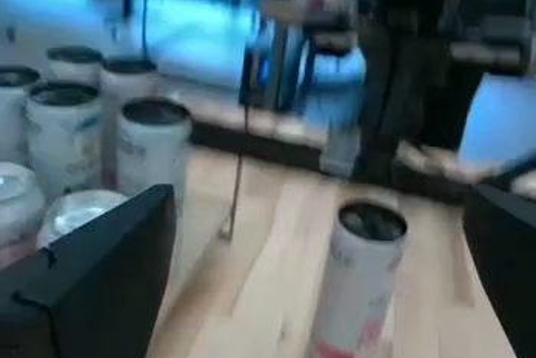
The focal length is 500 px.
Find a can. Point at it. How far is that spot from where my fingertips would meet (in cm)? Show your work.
Where the fingertips would meet: pixel (319, 208), depth: about 11.0 cm
Can: pixel (355, 286), depth: about 37.3 cm
Forward = object depth - fingertip depth = 37.3 - 11.0 = 26.3 cm
Right of the fingertips: about 5.1 cm
Down from the fingertips: about 10.5 cm
Straight-line distance = sqrt(forward^2 + right^2 + down^2) = sqrt(26.3^2 + 5.1^2 + 10.5^2) = 28.8 cm
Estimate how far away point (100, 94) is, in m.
0.415
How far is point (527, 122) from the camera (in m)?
3.302
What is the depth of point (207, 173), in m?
0.717
